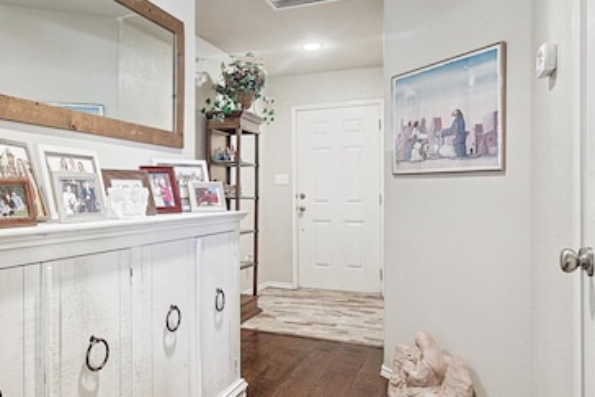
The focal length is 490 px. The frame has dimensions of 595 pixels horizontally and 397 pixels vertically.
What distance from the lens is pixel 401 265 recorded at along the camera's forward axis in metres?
2.94

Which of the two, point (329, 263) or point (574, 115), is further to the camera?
point (329, 263)

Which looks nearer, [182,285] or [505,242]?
[182,285]

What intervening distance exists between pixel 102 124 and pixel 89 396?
3.65 ft

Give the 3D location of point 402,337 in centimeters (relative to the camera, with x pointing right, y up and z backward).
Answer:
(57, -79, -292)

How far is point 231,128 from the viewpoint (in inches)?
165

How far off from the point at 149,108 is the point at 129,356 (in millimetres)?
1284

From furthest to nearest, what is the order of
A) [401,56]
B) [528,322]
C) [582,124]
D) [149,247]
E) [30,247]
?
[401,56], [528,322], [149,247], [582,124], [30,247]

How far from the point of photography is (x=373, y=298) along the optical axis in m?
5.30

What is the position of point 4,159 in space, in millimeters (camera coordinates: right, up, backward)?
(-932, 125, -1414)

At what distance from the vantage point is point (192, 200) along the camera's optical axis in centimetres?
237

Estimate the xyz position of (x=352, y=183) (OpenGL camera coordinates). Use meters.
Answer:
(0.55, 0.16, -5.53)

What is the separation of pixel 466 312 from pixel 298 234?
3.22 meters

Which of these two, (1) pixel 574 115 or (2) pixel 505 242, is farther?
(2) pixel 505 242

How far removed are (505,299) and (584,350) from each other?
3.39 ft

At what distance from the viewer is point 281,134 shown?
224 inches

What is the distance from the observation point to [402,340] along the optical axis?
115 inches

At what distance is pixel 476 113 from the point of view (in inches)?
99.3

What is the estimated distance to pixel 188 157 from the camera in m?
2.73

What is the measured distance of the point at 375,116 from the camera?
546cm

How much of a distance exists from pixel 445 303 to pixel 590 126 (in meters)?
1.53

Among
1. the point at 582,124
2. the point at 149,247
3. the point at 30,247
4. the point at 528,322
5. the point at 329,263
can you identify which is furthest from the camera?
the point at 329,263

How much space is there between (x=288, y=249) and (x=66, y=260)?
4.45 metres
